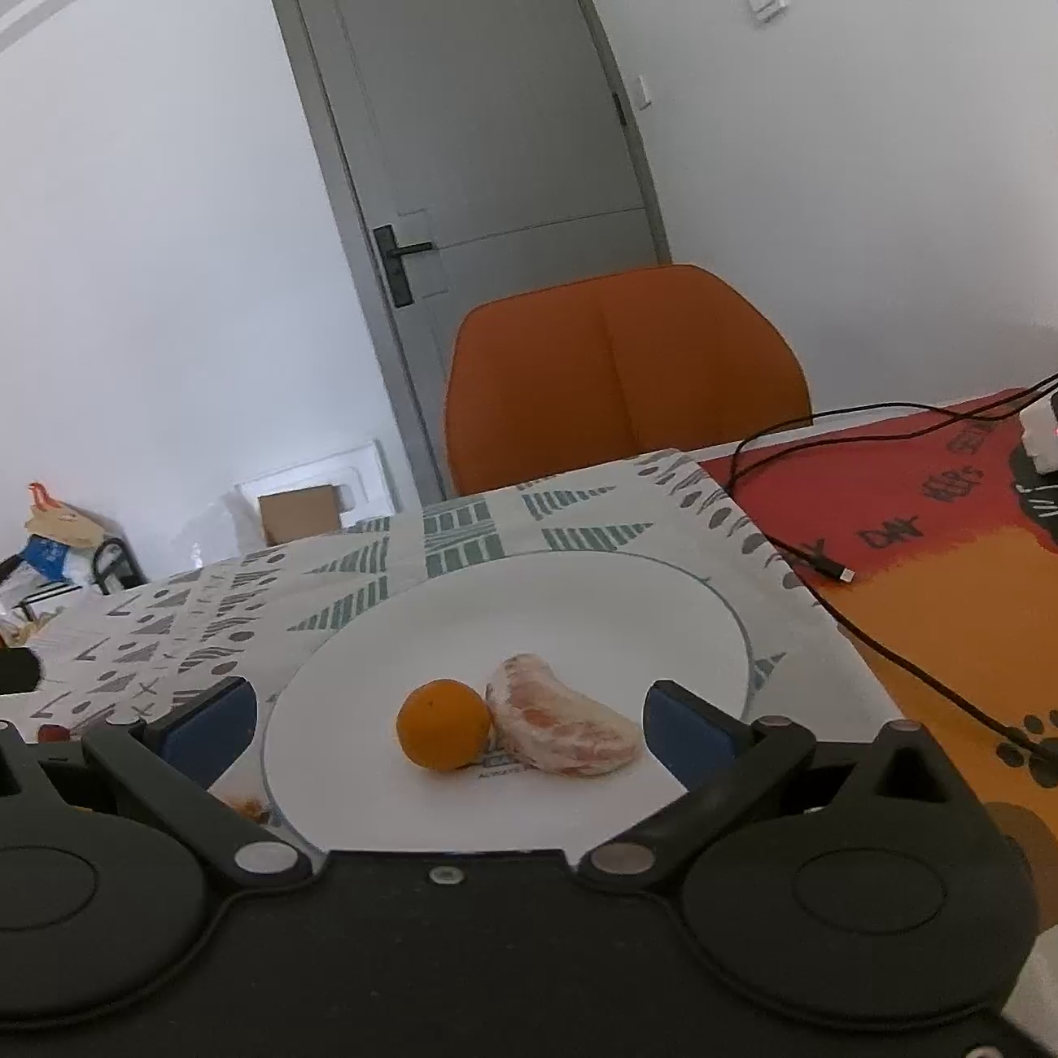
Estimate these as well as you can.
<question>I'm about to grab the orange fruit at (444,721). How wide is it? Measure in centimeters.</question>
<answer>roughly 3.8 centimeters</answer>
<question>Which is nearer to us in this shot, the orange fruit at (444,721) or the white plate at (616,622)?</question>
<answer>the orange fruit</answer>
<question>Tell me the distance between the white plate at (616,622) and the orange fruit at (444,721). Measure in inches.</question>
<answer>roughly 3.9 inches</answer>
